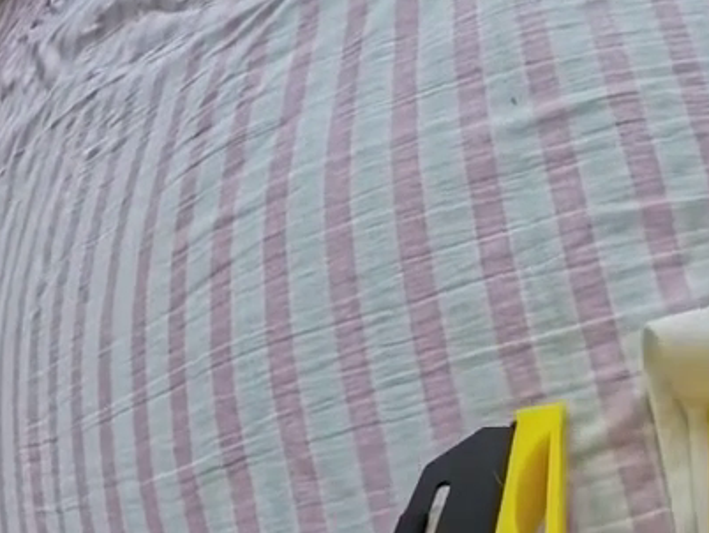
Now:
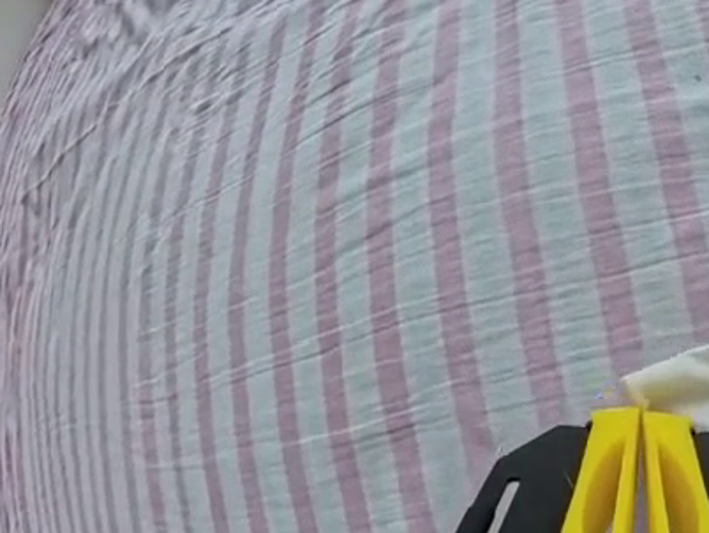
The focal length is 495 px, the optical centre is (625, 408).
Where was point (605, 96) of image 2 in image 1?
[426, 126]
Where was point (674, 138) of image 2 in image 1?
[486, 162]
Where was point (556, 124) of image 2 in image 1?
[379, 157]
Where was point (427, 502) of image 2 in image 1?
out of view
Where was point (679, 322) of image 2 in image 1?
[487, 341]
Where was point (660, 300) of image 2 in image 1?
[469, 321]
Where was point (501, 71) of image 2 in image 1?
[337, 110]
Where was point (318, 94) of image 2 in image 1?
[185, 139]
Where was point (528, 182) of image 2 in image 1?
[350, 215]
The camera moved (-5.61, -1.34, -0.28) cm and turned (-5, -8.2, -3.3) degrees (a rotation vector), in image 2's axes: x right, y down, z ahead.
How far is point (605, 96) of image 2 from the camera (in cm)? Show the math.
Same point in image 1: (426, 126)
Lens distortion: too large to triangulate
Estimated depth ≈ 23.5 cm
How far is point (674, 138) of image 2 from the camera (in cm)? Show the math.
Same point in image 1: (486, 162)
Lens distortion: too large to triangulate
Estimated depth ≈ 23.1 cm
